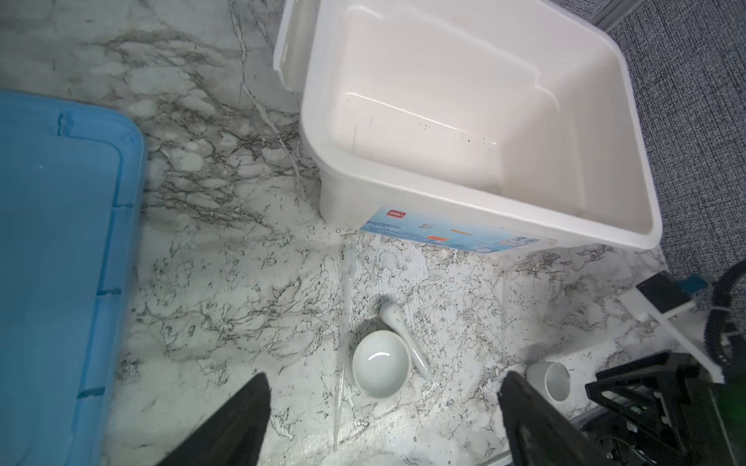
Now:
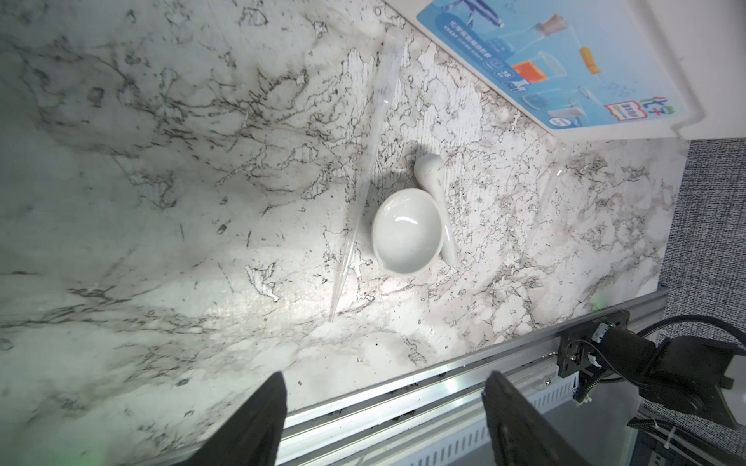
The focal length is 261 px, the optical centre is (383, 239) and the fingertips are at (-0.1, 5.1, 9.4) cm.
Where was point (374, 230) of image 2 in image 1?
[354, 369]
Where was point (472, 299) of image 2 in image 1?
[462, 408]
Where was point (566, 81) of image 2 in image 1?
[461, 238]
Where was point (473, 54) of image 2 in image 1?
[400, 236]
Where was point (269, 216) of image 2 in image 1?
[283, 374]
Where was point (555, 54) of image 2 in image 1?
[441, 232]
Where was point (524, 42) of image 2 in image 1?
[420, 231]
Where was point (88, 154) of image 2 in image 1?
[184, 363]
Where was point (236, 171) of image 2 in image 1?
[262, 350]
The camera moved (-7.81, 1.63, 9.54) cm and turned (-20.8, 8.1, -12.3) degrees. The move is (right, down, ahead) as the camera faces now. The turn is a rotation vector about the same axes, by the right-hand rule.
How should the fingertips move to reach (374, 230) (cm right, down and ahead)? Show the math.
Match in image 1: (354, 369)
Lens distortion: small
With the camera's turn undone = (354, 369) rotated by (20.8, -8.1, 12.3) degrees = (305, 256)
Shift in x = 305 - 374 = -69 px
Pixels from centre = 305 - 383 = -78 px
Depth = (focal length * move right - pixels from centre * move ahead) / shift = (261 * (-7.81) - (-78) * 9.54) / (-69) = (-2038.41 - (-744.12)) / (-69) = -1294.29 / (-69) = 18.8 cm
Right of the camera = (x - centre x) * depth / focal length = (374 - 383) * 18.8 / 261 = -0.6 cm
Down from the camera = (y - centre y) * depth / focal length = (230 - 239) * 18.8 / 261 = -0.6 cm
Offset = (right, down, depth) - fingertips = (-0.6, -0.6, 18.8) - (-0.1, 5.1, 9.4) = (-0.5, -5.7, 9.4) cm
Between the fingers? no
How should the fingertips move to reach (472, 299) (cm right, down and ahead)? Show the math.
Match in image 1: (462, 408)
Lens distortion: small
With the camera's turn undone = (462, 408) rotated by (20.8, -8.1, 12.3) degrees = (393, 300)
Shift in x = 393 - 472 = -79 px
Pixels from centre = 393 - 383 = 10 px
Depth = (focal length * move right - pixels from centre * move ahead) / shift = (261 * (-7.81) - 10 * 9.54) / (-79) = (-2038.41 - 95.4) / (-79) = -2133.81 / (-79) = 27.0 cm
Right of the camera ≈ 9.2 cm
Down from the camera ≈ 5.9 cm
Offset = (right, down, depth) - fingertips = (9.2, 5.9, 27.0) - (-0.1, 5.1, 9.4) = (9.3, 0.8, 17.6) cm
Between the fingers? no
